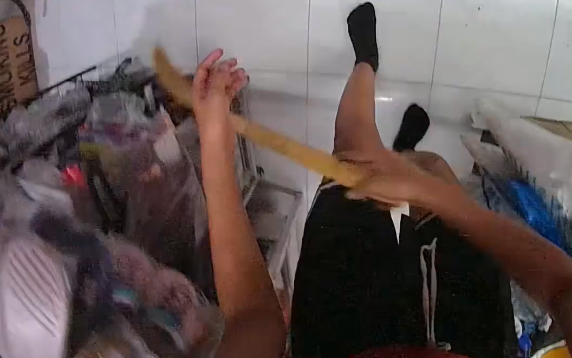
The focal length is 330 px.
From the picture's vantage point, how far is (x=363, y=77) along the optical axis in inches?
31.36

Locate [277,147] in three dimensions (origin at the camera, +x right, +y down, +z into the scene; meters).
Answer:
(-0.015, -0.054, 0.581)

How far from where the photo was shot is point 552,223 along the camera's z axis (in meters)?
0.45

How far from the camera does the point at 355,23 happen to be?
2.918ft

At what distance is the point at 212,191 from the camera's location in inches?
16.06

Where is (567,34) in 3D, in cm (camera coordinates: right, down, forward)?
(91.7, -45.1, 72.2)

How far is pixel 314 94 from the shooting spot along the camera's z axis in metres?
1.06

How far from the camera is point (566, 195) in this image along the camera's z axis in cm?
44.5

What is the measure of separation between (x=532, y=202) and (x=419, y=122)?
0.57 metres

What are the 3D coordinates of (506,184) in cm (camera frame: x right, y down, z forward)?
(44.2, 2.5, 57.1)

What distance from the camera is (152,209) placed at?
0.50 m

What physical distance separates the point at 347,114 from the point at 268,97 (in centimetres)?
51.2

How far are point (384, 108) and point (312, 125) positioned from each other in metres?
0.26

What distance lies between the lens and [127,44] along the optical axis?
1.10m

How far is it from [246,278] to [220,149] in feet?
0.52

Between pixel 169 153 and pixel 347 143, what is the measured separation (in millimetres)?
349

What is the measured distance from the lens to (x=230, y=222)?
404mm
